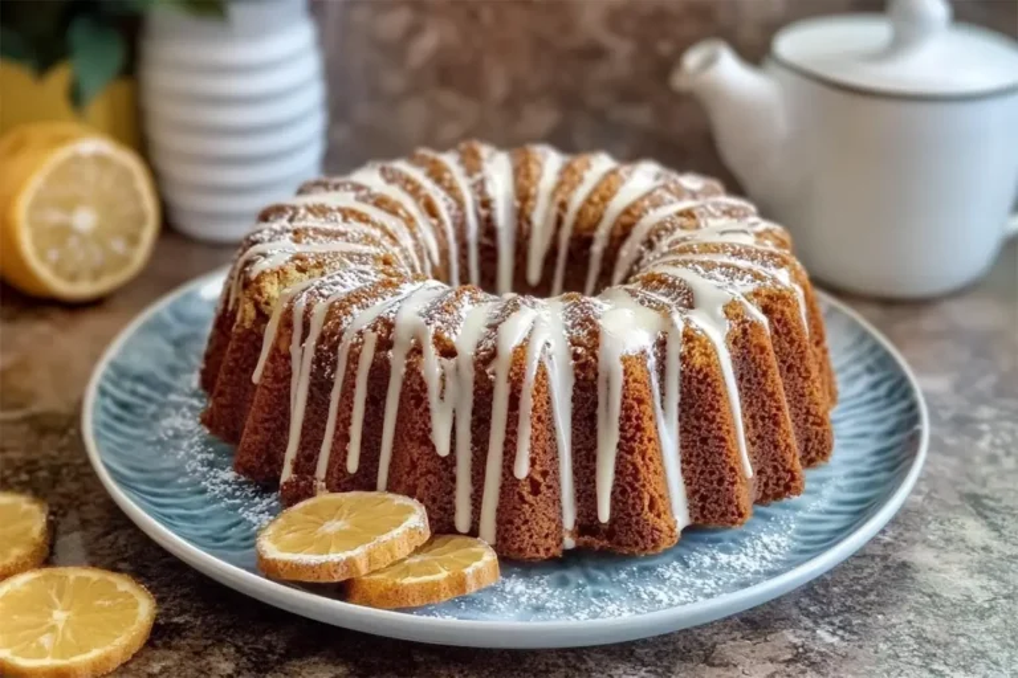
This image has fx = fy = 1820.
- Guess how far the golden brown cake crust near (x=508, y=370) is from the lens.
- roughly 66.3 cm
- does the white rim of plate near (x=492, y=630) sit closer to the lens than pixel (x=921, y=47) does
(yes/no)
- yes
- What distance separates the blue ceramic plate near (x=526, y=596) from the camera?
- roughly 66.1 cm
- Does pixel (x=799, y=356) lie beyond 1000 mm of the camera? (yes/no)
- no
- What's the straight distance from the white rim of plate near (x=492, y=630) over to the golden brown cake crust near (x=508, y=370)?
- roughly 9.8 cm
